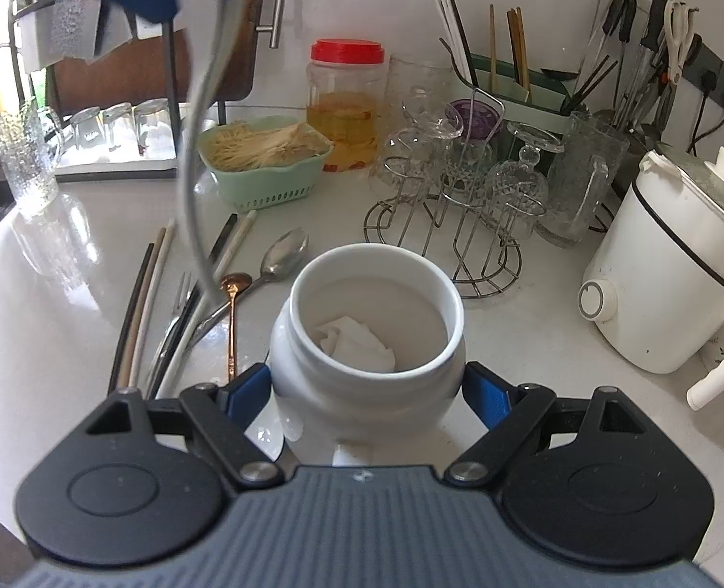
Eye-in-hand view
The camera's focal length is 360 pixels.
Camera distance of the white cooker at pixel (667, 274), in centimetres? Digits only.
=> 21.3
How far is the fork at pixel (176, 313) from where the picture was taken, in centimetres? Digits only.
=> 26.7
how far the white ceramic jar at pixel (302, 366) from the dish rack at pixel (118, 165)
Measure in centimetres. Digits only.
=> 46.9
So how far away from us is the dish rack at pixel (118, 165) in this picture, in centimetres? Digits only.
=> 38.9
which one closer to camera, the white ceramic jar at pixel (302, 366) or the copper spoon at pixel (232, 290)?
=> white ceramic jar
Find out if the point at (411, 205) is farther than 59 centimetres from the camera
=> no
